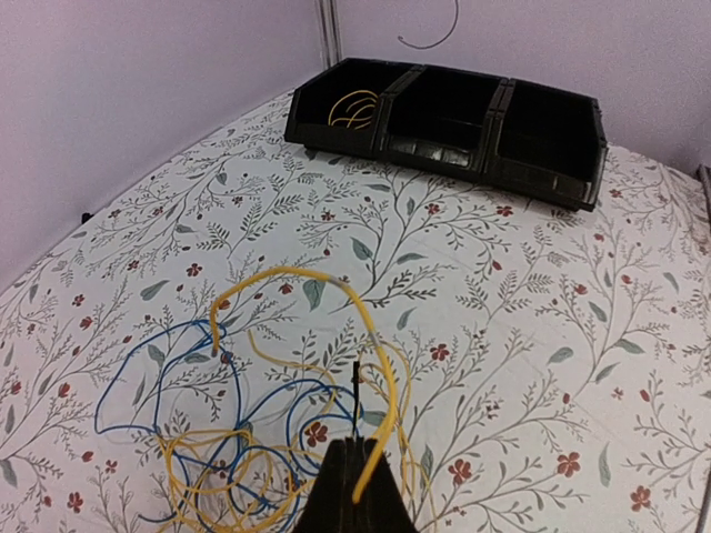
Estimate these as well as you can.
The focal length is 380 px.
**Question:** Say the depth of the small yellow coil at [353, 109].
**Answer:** 0.510 m

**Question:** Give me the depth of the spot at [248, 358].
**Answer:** 0.274 m

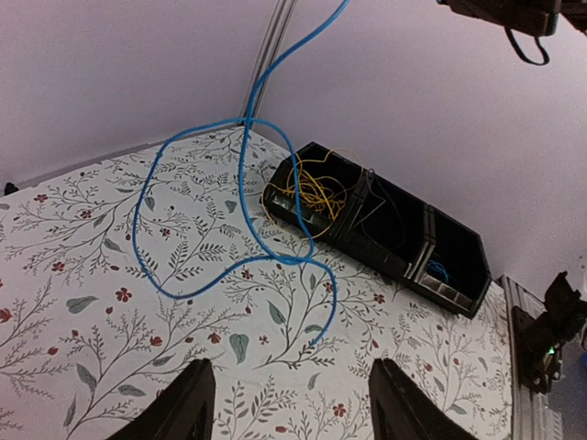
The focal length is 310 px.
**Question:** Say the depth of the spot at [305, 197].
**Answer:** 0.513 m

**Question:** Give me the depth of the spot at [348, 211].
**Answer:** 0.427 m

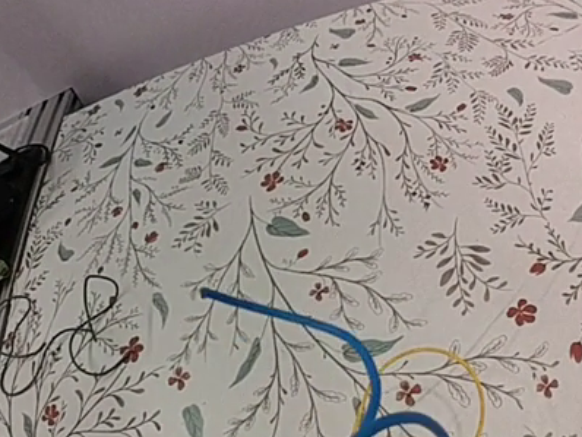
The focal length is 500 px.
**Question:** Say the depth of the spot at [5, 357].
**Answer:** 0.346 m

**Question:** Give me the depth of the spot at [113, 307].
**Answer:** 0.347 m

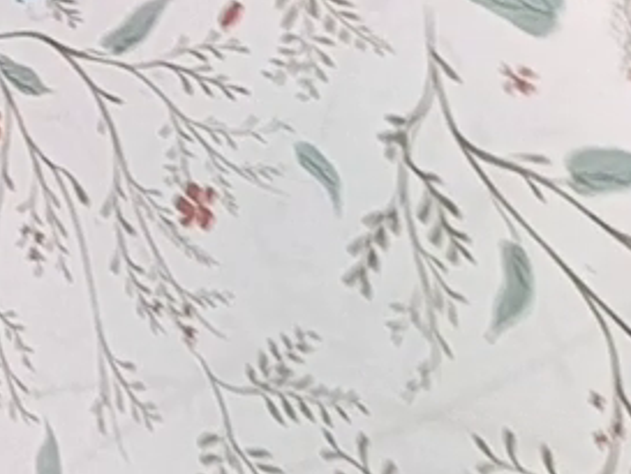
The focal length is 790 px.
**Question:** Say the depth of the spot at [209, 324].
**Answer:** 0.230 m

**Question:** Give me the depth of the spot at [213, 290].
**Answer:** 0.231 m

